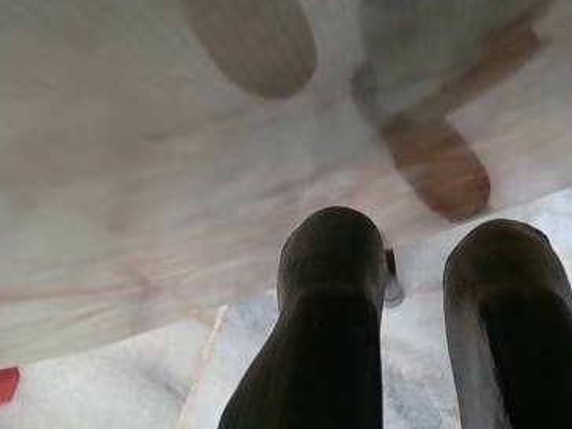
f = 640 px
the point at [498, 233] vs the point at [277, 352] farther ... The point at [498, 233].
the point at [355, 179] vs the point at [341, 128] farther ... The point at [355, 179].
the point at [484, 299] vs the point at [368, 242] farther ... The point at [368, 242].
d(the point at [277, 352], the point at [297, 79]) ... 4.0cm.
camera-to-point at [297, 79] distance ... 9.0cm.
